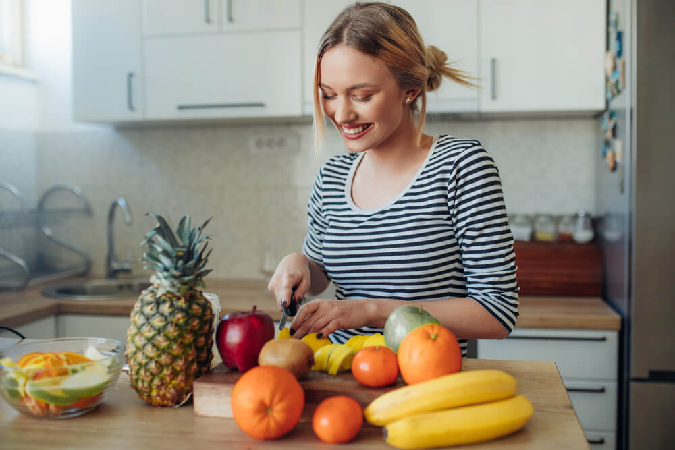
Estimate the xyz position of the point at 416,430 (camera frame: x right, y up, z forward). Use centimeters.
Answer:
(9, -25, 68)

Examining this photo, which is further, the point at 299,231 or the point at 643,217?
the point at 299,231

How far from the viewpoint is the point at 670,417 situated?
1.89 metres

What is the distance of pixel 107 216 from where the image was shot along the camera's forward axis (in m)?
2.88

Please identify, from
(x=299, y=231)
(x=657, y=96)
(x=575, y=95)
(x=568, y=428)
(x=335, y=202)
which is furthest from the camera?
(x=299, y=231)

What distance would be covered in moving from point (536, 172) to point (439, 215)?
152 cm

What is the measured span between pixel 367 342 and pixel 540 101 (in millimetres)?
1647

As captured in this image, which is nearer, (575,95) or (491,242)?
(491,242)

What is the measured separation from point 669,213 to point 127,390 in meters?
1.74

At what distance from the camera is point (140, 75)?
2459 mm

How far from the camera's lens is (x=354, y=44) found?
3.67ft

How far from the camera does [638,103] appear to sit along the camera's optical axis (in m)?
1.86

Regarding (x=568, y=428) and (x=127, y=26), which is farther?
(x=127, y=26)

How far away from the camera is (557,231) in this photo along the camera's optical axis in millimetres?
2428

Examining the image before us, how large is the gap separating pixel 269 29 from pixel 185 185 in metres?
0.89

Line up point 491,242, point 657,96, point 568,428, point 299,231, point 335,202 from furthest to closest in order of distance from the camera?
point 299,231, point 657,96, point 335,202, point 491,242, point 568,428

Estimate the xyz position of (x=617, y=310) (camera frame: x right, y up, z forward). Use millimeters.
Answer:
(1029, -313, 2076)

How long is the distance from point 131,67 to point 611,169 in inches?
79.5

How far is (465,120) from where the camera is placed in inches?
99.6

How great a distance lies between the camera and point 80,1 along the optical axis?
8.24 feet

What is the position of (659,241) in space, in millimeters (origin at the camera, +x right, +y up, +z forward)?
(1064, -54, 1868)

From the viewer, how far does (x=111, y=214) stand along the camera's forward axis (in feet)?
8.91

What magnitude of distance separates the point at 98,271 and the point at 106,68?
104cm
